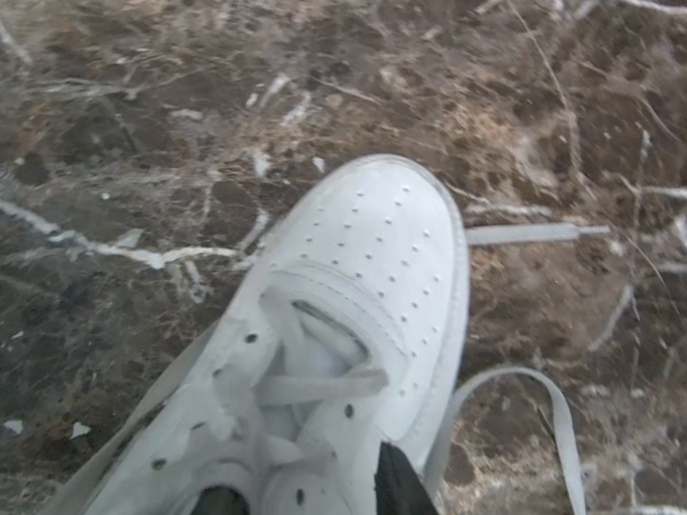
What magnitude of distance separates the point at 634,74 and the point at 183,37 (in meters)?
0.27

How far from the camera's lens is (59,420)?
0.577 feet

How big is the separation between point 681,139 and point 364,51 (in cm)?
19.5

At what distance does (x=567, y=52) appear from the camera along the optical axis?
254mm

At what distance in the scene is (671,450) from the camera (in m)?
0.22

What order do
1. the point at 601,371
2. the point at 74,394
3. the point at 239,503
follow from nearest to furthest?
the point at 239,503 → the point at 74,394 → the point at 601,371

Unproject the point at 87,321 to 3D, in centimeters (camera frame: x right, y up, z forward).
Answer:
(-12.2, -2.8, 18.4)

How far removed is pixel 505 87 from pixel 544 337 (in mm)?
133

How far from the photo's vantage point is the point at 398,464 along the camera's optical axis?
8.9cm

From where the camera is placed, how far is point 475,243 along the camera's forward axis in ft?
0.73

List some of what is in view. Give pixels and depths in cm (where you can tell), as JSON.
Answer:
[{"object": "shoe", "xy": [370, 251], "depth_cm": 15.3}, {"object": "loose lace", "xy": [564, 427]}]

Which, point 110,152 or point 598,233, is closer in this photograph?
point 110,152

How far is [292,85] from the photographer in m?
0.22

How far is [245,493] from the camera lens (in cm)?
8.5

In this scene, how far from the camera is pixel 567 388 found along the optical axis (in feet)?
0.72

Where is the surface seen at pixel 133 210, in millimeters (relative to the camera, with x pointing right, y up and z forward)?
(-106, 22, 195)

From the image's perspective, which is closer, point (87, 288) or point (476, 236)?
point (87, 288)

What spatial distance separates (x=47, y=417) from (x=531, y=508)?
0.746ft
